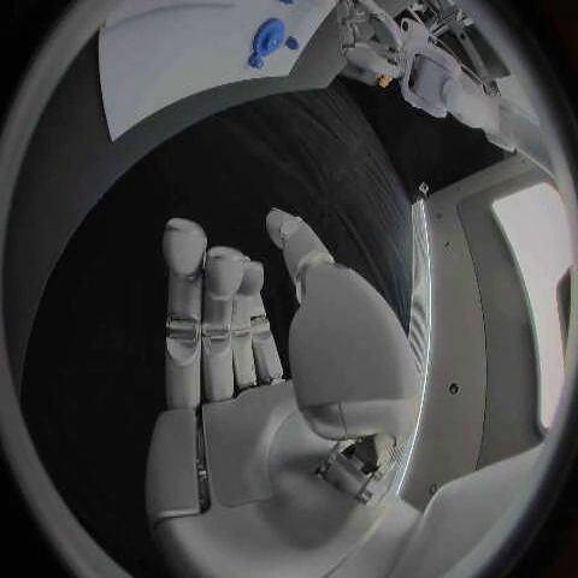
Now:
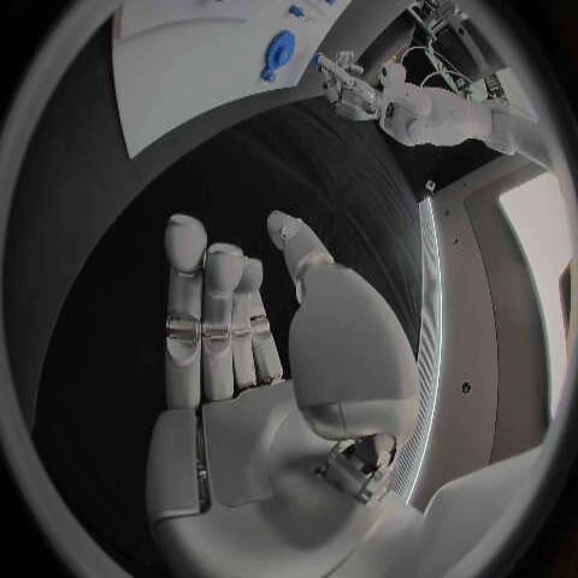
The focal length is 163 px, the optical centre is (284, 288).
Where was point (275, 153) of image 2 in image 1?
[267, 146]
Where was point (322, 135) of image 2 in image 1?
[316, 131]
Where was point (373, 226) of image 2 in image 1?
[365, 225]
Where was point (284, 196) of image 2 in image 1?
[275, 190]
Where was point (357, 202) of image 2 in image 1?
[349, 200]
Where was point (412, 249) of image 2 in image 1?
[403, 250]
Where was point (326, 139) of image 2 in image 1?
[321, 135]
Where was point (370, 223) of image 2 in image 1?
[361, 221]
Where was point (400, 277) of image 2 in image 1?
[390, 277]
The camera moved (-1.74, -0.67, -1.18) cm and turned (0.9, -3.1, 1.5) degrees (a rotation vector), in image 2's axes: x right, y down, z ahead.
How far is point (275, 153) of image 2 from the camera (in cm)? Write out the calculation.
Same point in image 1: (267, 146)
Lens distortion: too large to triangulate
Estimated depth ≈ 81.1 cm
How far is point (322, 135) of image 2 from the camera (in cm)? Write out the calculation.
Same point in image 1: (316, 131)
Lens distortion: too large to triangulate
Estimated depth ≈ 107.0 cm
